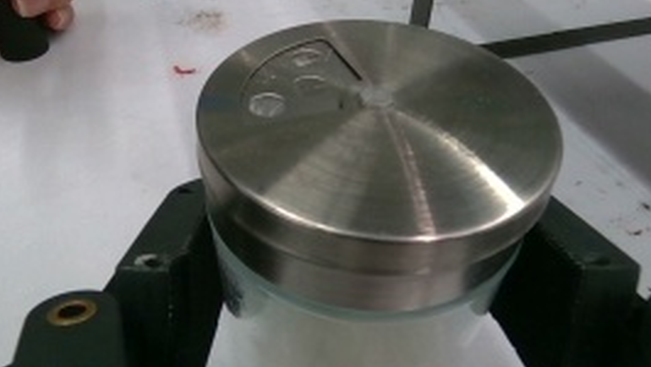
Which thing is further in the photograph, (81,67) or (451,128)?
(81,67)

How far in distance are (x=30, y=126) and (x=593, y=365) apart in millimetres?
227

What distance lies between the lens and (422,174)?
0.052m

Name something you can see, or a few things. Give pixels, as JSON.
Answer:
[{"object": "glass shaker jar", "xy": [380, 152]}]

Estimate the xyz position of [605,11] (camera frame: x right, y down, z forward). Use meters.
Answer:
(0.171, -0.105, 0.330)

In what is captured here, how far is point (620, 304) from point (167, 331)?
59 mm

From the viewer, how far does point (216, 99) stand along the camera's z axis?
0.196ft

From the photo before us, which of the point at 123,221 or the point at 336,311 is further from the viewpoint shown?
the point at 123,221

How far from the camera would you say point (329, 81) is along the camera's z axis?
6.3 cm

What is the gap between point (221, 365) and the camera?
5.79 inches

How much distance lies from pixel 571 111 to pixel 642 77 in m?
0.059

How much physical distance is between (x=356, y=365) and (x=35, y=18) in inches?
10.27

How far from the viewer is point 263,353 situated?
2.73 inches

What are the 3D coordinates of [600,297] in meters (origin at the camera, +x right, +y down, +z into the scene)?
(0.035, 0.015, 0.069)

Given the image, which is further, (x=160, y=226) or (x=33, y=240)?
(x=33, y=240)

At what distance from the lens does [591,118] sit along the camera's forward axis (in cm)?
24.7

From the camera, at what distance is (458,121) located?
5.9 centimetres

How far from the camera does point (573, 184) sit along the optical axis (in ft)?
0.701
